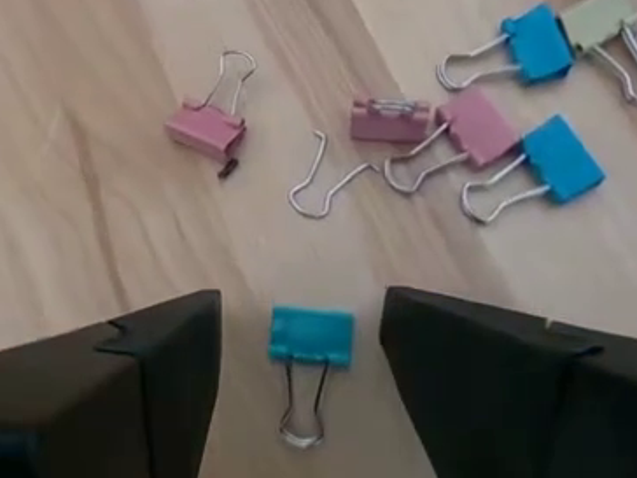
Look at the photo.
Input: Quick one: depth of the point at (298, 128)? Give it in centimeters. Round it. Reply in plain English.
Output: Close to 12 cm.
Input: Which one is less deep in the scene, the point at (175, 419) or the teal binder clip at pixel (310, 340)? Reply in plain English.
Output: The point at (175, 419) is closer.
Input: Is the gap between the camera and the point at (161, 351) smaller than 3 cm?
Output: No
Input: Quick one: depth of the point at (545, 207)? Give it in centimeters. Round it. Reply in plain English.
Output: Approximately 11 cm.
Input: The point at (424, 415) is how far from the camera? Give it in centimeters. Round it. Reply in plain English.
Output: The point at (424, 415) sits about 9 cm away.
Input: depth from camera for the point at (27, 300)
Give it in centimeters. Round it. Reply in plain English.
Output: Roughly 11 cm from the viewpoint.
